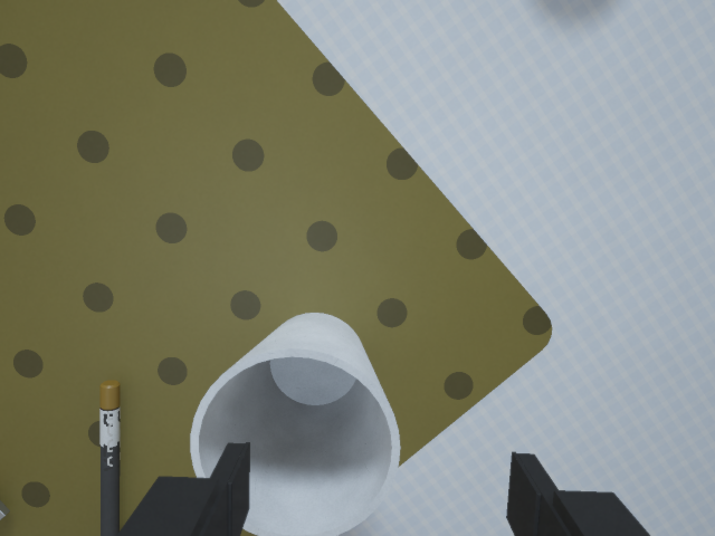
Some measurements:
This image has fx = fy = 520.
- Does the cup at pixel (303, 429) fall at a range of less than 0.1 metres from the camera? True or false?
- False
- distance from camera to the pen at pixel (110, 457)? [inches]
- Maybe 10.9 inches.
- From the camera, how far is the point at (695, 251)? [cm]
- It's 26.7 centimetres away.
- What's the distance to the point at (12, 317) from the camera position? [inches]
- 10.7 inches, roughly.
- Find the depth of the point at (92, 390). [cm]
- About 27.9 centimetres.
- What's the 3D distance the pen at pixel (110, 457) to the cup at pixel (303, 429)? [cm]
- About 10.9 centimetres, straight-line.
